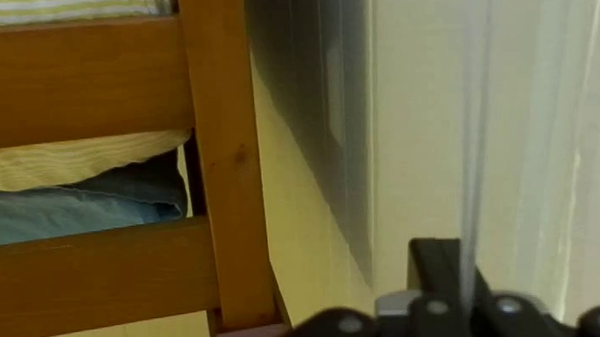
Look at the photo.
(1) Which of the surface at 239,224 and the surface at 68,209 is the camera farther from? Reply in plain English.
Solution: Between the surface at 239,224 and the surface at 68,209, the one lying at greater depth is the surface at 68,209.
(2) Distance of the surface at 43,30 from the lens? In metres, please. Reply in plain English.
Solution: The estimated depth of the surface at 43,30 from the camera is 0.392 m.
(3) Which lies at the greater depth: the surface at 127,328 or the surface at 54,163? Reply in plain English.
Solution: From the camera's viewpoint, the farther of the surface at 127,328 and the surface at 54,163 is the surface at 127,328.
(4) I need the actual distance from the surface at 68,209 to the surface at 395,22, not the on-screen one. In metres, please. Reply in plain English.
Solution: A straight line from the surface at 68,209 to the surface at 395,22 would be 0.399 m long.
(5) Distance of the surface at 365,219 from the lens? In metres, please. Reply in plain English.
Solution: Relative to the camera, the surface at 365,219 sits at a depth of 0.484 m.
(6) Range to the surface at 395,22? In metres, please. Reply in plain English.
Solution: The surface at 395,22 lies at roughly 0.316 m from the camera.
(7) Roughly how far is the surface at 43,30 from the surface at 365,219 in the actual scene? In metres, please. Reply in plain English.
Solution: The straight-line distance between the surface at 43,30 and the surface at 365,219 is 0.258 m.
